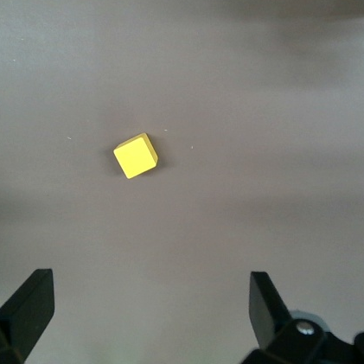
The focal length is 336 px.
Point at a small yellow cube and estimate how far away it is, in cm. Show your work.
Location: (136, 157)
Edges: (128, 139), (144, 172)
Span in pixels = √((144 - 128)² + (172 - 139)²) = 37 px
Actual span ≈ 5.4 cm
Depth = focal length · actual span / span in pixels = 336 · 5.4 / 37 = 49.0 cm
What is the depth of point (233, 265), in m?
0.592
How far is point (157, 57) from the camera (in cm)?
51.4
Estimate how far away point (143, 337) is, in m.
0.628
